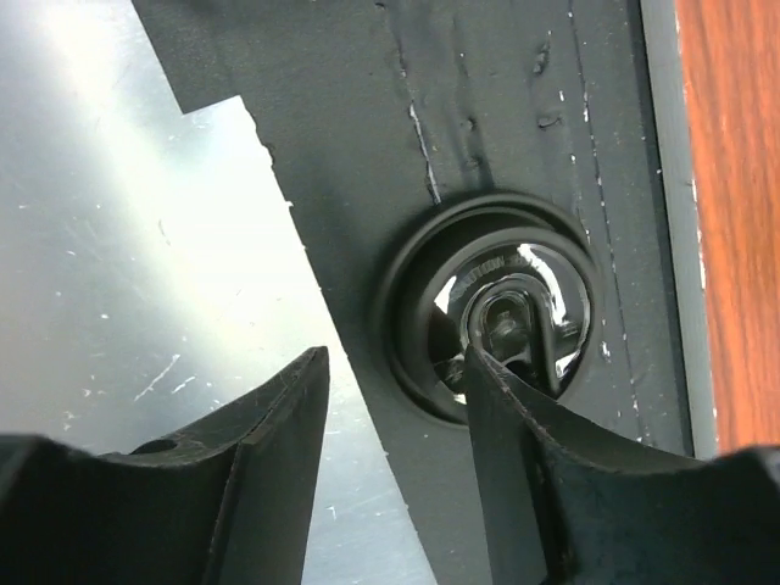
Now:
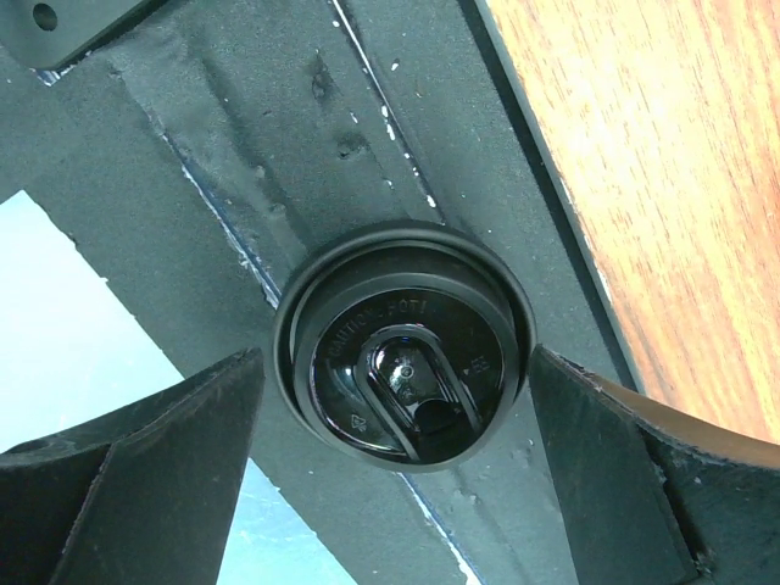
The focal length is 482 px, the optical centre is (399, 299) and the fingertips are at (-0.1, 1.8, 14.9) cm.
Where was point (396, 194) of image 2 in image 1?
[574, 168]
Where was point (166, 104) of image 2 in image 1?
[413, 44]
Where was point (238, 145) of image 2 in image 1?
[459, 97]
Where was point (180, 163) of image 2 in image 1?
[410, 101]
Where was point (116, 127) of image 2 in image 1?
[365, 53]
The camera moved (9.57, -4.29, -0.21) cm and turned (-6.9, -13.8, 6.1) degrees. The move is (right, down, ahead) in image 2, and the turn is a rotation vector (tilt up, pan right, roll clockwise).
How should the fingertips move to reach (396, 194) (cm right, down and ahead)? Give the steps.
Same point in image 1: (574, 168)
Lens distortion: small
With the camera's turn undone = (574, 168) rotated by (6.9, 13.8, -6.1) degrees = (712, 53)
Parallax in x = 712 - 396 = 316 px
Pixels from centre = 712 - 399 = 313 px
Depth = (focal length * move right - pixels from centre * move ahead) / parallax = (482 * 9.57 - 313 * (-0.21)) / 316 = (4612.74 - (-65.73)) / 316 = 4678.47 / 316 = 14.8 cm
Right of the camera = (x - centre x) * depth / focal length = (396 - 399) * 14.8 / 482 = -0.1 cm
Down from the camera = (y - centre y) * depth / focal length = (194 - 299) * 14.8 / 482 = -3.2 cm
Offset = (right, down, depth) - fingertips = (-0.1, -3.2, 14.8) - (-0.1, 1.8, 14.9) = (0.0, -5.0, -0.1) cm
Between the fingers? no
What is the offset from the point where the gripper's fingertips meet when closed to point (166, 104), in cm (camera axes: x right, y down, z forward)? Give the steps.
Same point in image 1: (413, 44)
Lens distortion: small
With the camera's turn undone = (413, 44) rotated by (6.9, 13.8, -6.1) degrees = (504, -52)
Parallax in x = 504 - 166 = 338 px
Pixels from centre = 504 - 399 = 105 px
Depth = (focal length * move right - pixels from centre * move ahead) / parallax = (482 * 9.57 - 105 * (-0.21)) / 338 = (4612.74 - (-22.05)) / 338 = 4634.79 / 338 = 13.7 cm
Right of the camera = (x - centre x) * depth / focal length = (166 - 399) * 13.7 / 482 = -6.6 cm
Down from the camera = (y - centre y) * depth / focal length = (104 - 299) * 13.7 / 482 = -5.5 cm
Offset = (right, down, depth) - fingertips = (-6.6, -5.5, 13.7) - (-0.1, 1.8, 14.9) = (-6.5, -7.3, -1.2) cm
Between the fingers? no
